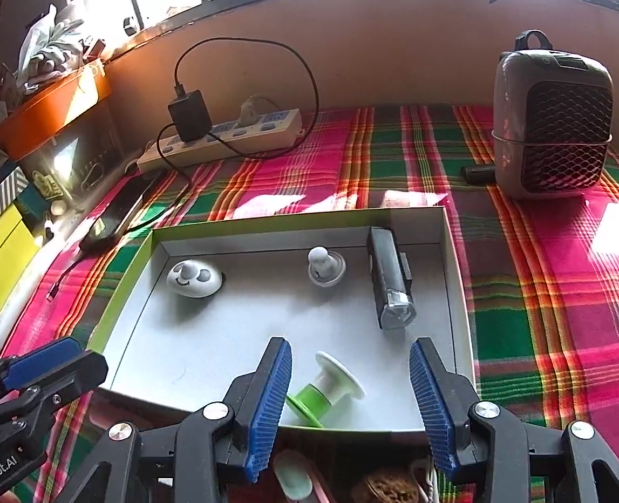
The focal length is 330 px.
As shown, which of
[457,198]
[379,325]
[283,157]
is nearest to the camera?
[379,325]

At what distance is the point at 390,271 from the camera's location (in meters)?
0.191

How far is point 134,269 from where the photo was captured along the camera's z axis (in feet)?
0.809

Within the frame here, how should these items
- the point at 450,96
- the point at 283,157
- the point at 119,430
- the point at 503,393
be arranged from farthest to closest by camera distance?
the point at 450,96
the point at 283,157
the point at 503,393
the point at 119,430

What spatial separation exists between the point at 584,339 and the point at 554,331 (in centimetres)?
2.3

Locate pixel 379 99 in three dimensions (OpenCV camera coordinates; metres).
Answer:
(0.099, -0.229, 0.453)

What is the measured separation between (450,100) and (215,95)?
0.374m

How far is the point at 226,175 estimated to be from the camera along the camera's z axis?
1.270 ft

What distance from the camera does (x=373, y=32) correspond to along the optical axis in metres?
0.383

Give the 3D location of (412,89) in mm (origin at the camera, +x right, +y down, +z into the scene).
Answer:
(145, -239, 430)

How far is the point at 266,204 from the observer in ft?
1.033

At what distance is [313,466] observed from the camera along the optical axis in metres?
0.137

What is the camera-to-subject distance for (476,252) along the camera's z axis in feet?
0.728

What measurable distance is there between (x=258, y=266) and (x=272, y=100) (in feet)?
1.111

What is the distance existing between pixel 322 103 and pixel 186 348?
15.99 inches

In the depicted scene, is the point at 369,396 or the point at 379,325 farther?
the point at 379,325

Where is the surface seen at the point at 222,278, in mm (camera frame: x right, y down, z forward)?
(-69, 21, 257)

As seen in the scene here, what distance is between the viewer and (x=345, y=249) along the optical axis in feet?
0.812

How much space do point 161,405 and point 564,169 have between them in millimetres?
329

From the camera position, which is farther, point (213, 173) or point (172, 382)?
point (213, 173)

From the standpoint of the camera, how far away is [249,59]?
1.472 ft

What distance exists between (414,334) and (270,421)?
0.126m

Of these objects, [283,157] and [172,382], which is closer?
[172,382]
